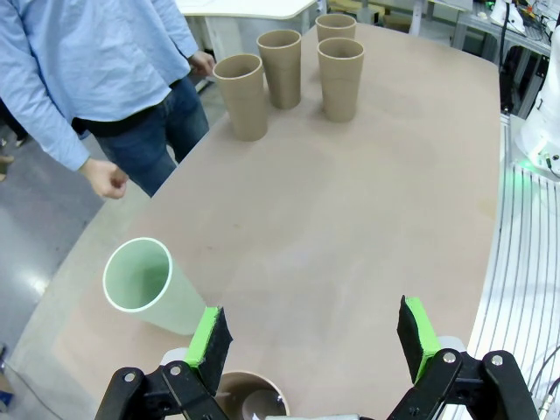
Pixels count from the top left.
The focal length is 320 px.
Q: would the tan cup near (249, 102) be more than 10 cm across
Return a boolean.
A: False
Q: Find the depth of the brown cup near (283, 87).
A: Around 62.1 cm
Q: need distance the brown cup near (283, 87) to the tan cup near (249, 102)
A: Around 11.3 cm
